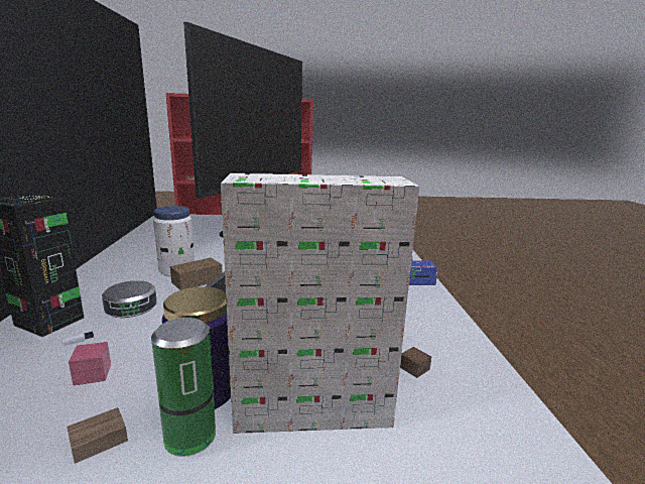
- the box at (38, 263) z-depth (millimetres): 574
- the jar at (172, 237) z-depth (millimetres): 798
- the can at (129, 298) z-depth (millimetres): 652
- pixel (298, 143) z-depth (millimetres): 1334
- pixel (274, 236) z-depth (millimetres): 362
